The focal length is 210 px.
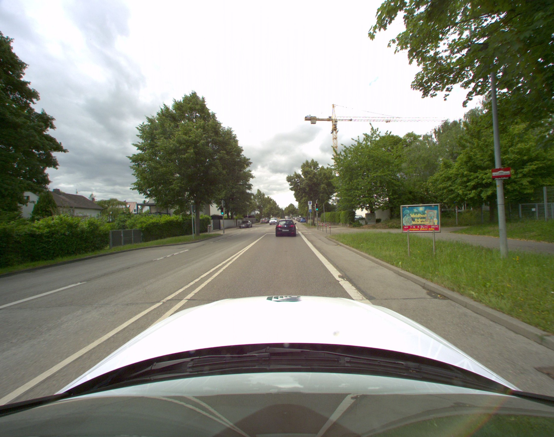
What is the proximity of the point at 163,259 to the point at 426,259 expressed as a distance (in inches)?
385

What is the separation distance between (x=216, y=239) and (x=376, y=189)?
16902 mm

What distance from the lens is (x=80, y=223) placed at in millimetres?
15250

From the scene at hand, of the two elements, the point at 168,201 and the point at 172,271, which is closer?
the point at 172,271

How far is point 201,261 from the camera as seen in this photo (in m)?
7.77

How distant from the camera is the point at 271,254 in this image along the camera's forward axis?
28.5 ft

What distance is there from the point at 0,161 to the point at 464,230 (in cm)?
2665

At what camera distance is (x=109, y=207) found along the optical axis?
47.4 m

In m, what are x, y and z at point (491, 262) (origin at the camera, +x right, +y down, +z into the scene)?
(4.67, 0.99, 4.61)

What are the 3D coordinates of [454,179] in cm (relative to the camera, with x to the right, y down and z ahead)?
(1309, -285, 1567)

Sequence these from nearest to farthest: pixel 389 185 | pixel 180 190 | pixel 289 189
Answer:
pixel 180 190 → pixel 389 185 → pixel 289 189

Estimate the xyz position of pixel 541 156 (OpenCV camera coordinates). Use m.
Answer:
(15.93, -3.65, 12.69)

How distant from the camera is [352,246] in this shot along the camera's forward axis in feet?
31.8

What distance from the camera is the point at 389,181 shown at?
846 inches

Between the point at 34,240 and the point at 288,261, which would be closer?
the point at 288,261

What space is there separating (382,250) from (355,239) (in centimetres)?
293

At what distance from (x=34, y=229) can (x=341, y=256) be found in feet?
58.9

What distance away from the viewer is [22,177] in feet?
34.4

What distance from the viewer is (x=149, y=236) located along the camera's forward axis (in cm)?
2280

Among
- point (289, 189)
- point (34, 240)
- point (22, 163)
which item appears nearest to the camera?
point (22, 163)

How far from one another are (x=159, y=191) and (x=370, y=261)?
16.7 meters

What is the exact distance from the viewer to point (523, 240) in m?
11.1

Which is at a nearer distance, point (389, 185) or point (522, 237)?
point (522, 237)
